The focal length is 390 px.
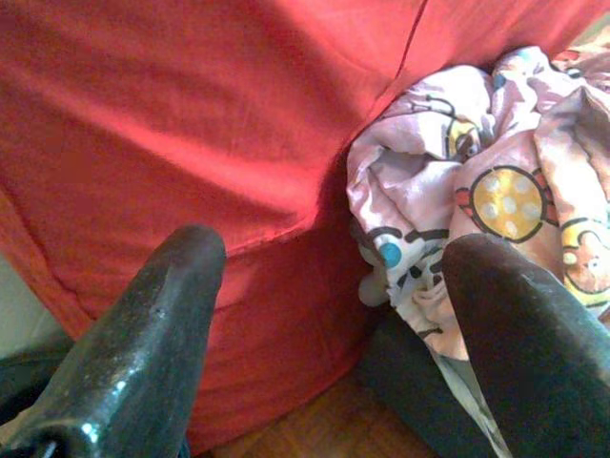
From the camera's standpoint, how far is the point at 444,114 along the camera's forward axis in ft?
1.281

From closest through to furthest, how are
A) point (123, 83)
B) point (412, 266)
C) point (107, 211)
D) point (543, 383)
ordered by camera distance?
point (543, 383) → point (123, 83) → point (107, 211) → point (412, 266)

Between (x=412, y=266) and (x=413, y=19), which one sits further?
(x=412, y=266)

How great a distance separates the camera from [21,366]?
17.81 inches

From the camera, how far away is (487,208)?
1.129 feet

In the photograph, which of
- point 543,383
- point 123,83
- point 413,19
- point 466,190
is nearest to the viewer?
point 543,383

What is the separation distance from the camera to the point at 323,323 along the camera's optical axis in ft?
2.022

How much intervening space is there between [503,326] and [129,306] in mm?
70

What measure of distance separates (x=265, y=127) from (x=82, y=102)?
0.107 metres

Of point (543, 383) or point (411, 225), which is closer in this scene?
point (543, 383)

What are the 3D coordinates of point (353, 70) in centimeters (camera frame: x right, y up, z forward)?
(3.1, 10.3, 24.8)

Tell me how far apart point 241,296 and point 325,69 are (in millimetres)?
279

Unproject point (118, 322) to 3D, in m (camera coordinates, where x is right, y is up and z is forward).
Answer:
(-0.030, -0.015, 0.062)

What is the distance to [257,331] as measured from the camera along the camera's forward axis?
19.42 inches

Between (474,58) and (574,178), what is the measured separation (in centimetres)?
21.8

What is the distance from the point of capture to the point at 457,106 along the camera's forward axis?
397mm

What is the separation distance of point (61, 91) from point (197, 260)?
12.1cm

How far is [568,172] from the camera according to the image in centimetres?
32.7

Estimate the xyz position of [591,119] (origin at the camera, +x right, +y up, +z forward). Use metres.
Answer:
(0.257, 0.098, 0.339)

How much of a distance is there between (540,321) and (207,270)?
6.4cm

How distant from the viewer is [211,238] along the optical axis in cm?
9.1

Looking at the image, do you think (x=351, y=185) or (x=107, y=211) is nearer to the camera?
(x=107, y=211)

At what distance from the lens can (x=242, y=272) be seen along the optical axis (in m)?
0.410
